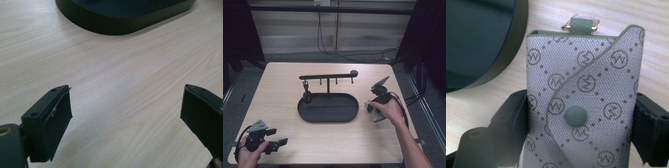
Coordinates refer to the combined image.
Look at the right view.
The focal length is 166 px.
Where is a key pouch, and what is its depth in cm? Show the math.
Pixel: (582, 114)
Edge pixels: (528, 99), (634, 102)
Size in the image = sqrt((634 - 528)**2 + (102 - 99)**2) = 106 px
True size ~ 5.0 cm
Distance from the camera = focal length * true size / size in the image = 166 * 5.0 / 106 = 7.8 cm
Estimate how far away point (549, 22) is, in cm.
14.6
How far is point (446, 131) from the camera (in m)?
0.171
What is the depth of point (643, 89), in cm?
14.4
